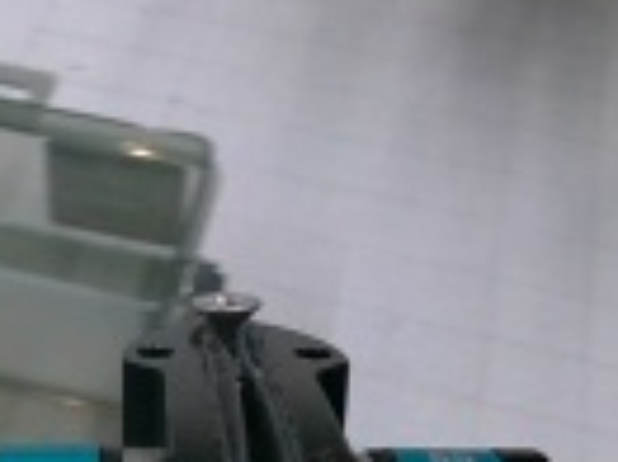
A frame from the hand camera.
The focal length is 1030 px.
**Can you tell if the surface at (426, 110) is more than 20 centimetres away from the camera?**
Yes

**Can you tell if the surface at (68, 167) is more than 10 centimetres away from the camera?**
Yes

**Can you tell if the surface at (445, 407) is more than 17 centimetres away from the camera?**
Yes

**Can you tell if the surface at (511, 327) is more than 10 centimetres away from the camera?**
Yes

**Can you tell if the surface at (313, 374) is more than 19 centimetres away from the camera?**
No

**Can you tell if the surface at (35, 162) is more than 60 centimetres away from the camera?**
No

